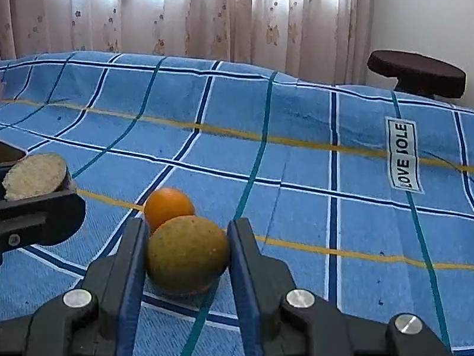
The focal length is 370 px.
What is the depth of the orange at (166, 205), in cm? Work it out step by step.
Real size: about 3.4 cm
Edges: (144, 214), (188, 197)
Size in pixels = sqrt((188 - 144)^2 + (214 - 197)^2) = 47 px
Depth = focal length * real size / size in pixels = 370 * 3.4 / 47 = 26.8 cm
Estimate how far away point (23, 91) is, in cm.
54.3
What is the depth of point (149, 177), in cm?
33.0
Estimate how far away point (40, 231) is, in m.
0.131
